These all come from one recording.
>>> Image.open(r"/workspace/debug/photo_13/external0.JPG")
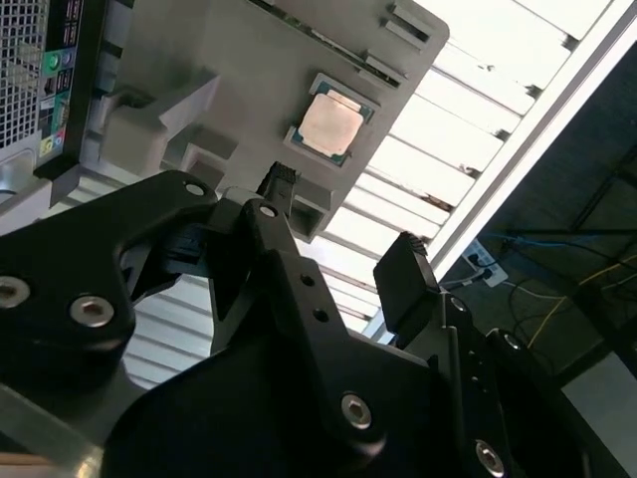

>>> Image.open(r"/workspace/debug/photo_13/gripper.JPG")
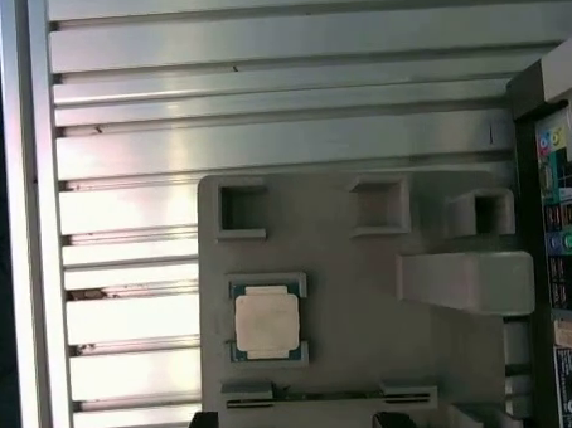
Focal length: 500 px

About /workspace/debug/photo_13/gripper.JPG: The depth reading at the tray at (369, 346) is 35.3 centimeters.
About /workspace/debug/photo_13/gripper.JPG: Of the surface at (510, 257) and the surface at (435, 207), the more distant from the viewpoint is the surface at (435, 207).
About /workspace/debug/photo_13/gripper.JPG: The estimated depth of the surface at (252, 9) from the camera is 37.8 centimeters.
